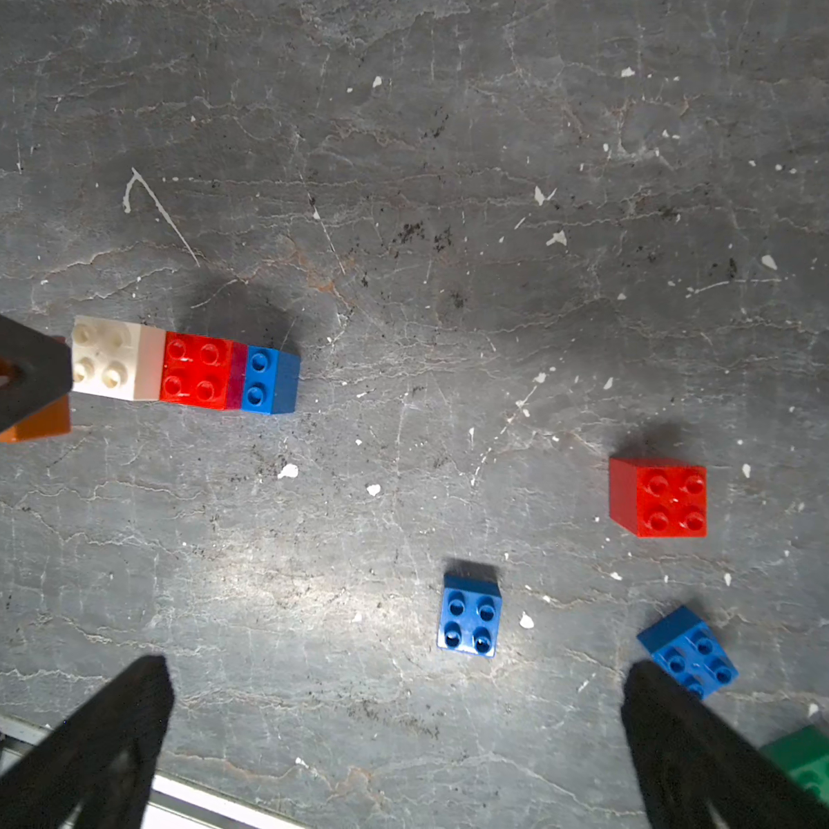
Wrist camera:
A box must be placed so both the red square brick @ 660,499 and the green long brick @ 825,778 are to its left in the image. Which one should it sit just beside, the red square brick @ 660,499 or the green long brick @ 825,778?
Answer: the green long brick
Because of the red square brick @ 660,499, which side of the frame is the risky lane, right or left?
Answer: right
